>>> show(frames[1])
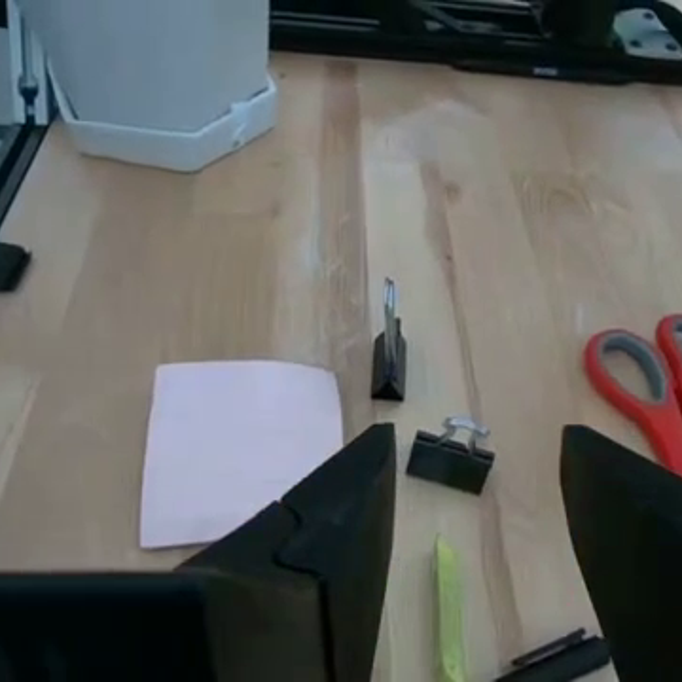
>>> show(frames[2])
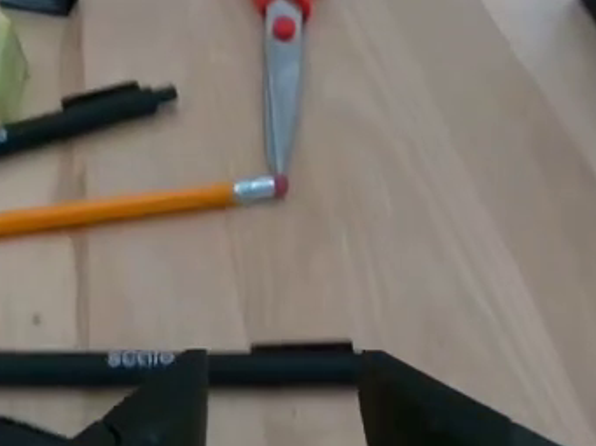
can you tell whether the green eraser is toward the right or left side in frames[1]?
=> right
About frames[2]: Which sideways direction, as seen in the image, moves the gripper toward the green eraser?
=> left
